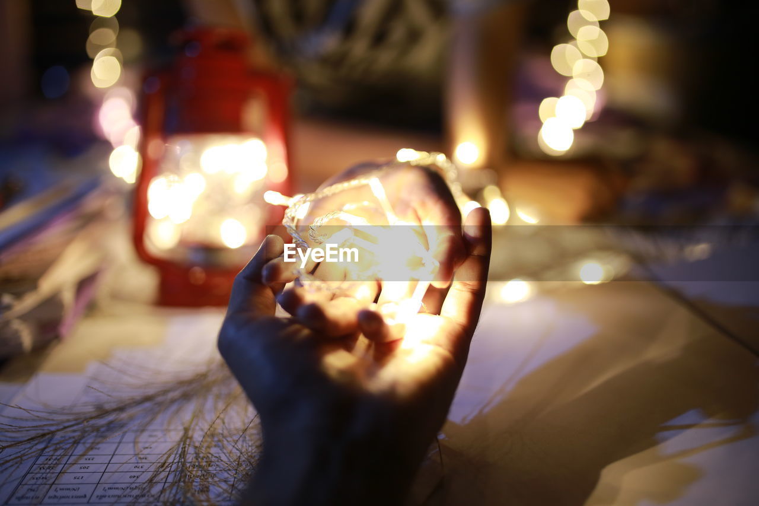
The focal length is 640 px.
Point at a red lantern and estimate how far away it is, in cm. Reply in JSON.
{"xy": [209, 165], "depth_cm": 55.7}
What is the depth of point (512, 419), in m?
0.391
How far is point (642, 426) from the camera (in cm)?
37.4
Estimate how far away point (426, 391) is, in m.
0.302
